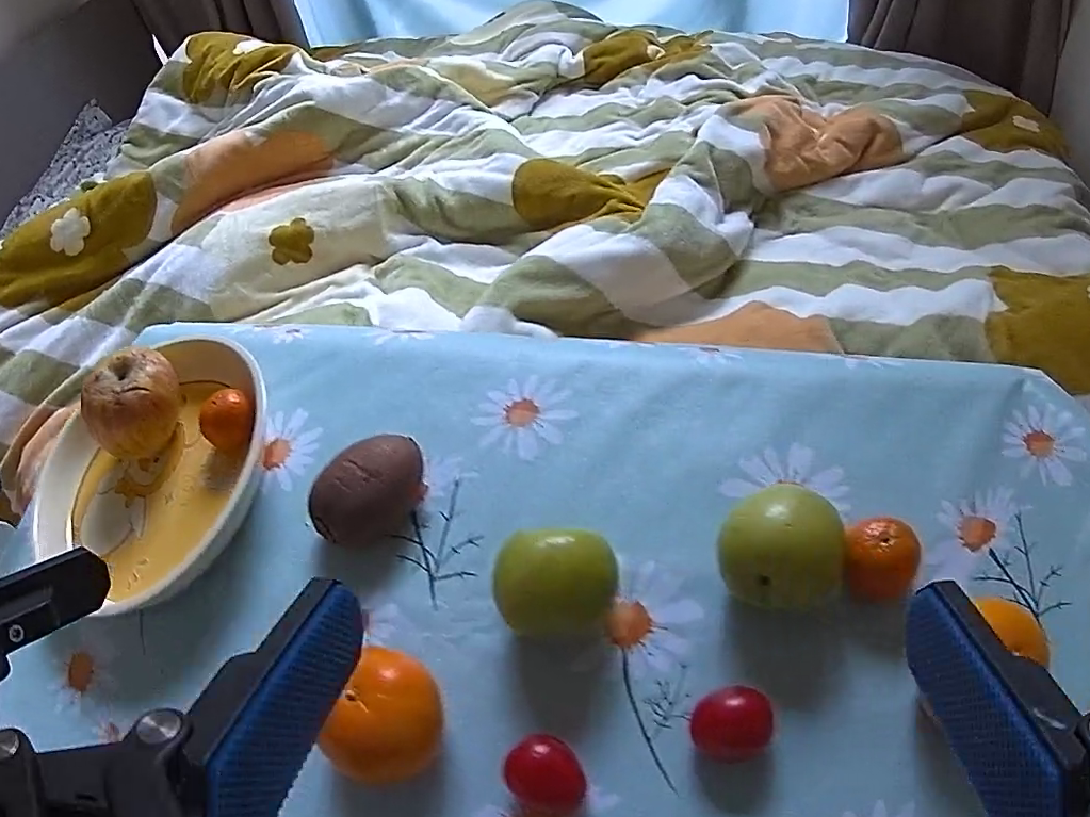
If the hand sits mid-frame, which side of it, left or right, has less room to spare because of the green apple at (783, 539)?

right

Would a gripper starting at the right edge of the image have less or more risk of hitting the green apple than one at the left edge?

more

